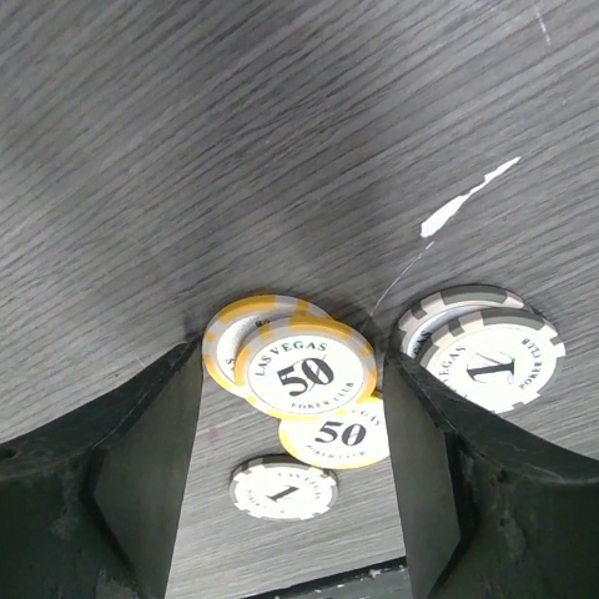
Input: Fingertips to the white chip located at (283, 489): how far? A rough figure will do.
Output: 7 cm.
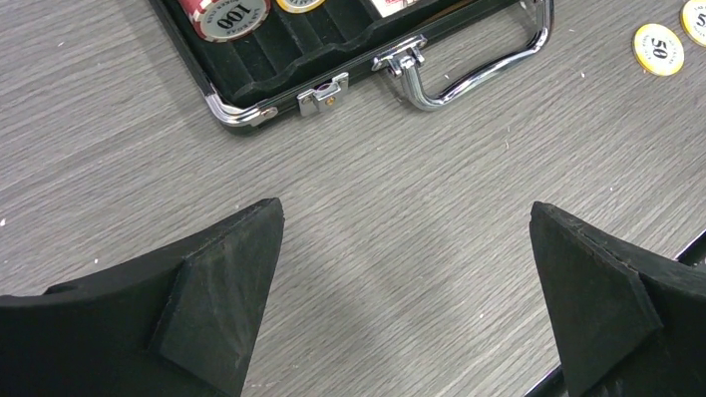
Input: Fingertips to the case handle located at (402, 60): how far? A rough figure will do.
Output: 10 cm.
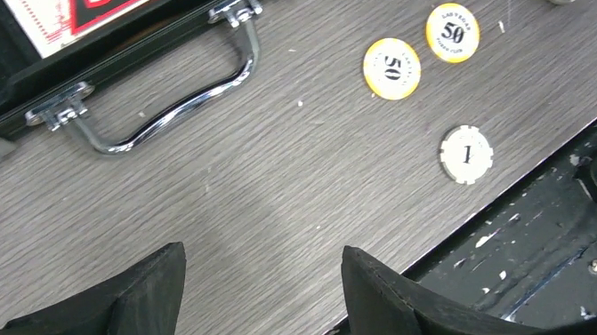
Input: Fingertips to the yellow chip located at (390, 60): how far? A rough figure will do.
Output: 17 cm.
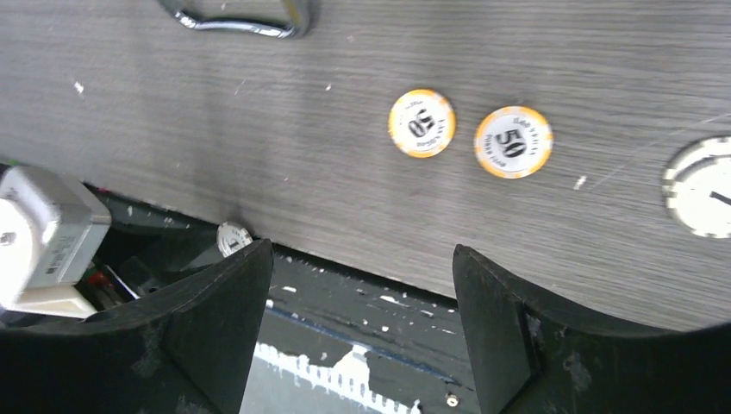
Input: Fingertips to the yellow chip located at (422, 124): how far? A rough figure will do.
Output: 10 cm.
